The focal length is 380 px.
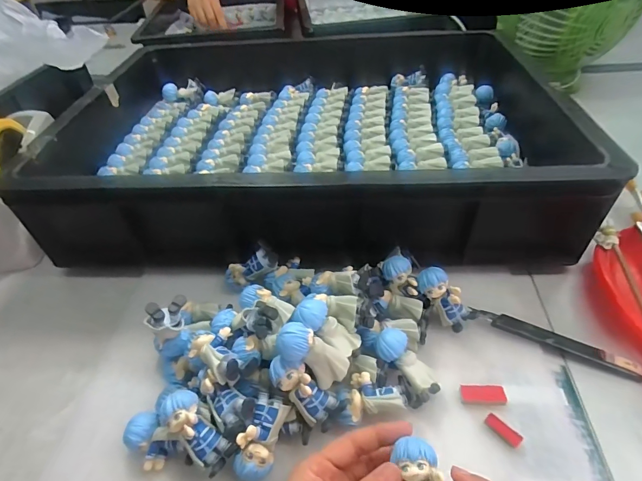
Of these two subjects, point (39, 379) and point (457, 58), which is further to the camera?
point (457, 58)

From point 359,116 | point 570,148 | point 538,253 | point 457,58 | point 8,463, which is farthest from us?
point 457,58

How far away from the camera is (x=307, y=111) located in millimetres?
577

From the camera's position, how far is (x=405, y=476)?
0.762 ft

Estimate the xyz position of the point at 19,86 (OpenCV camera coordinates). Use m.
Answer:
(-0.509, -0.259, 0.635)

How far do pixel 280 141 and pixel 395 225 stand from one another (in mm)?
221

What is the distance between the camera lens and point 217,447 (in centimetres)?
26.9

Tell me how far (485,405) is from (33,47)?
2.569ft

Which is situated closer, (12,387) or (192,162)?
(12,387)

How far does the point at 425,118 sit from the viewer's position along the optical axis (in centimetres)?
53.2

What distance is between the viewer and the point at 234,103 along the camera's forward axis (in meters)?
0.632

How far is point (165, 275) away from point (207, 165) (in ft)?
0.503

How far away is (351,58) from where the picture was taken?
2.186ft

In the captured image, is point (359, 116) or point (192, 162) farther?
point (359, 116)

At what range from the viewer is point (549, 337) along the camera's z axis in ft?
1.118

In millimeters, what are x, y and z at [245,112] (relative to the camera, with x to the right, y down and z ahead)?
(-117, -199, 588)

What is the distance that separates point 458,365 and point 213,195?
0.879ft

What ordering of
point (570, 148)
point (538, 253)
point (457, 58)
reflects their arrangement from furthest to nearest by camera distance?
point (457, 58), point (570, 148), point (538, 253)

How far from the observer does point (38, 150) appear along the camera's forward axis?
400 mm

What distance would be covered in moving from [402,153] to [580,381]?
301 mm

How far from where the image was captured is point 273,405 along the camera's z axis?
0.937 ft

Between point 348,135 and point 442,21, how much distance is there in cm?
46.4

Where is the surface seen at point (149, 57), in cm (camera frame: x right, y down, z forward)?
(-28.2, -30.2, 62.3)
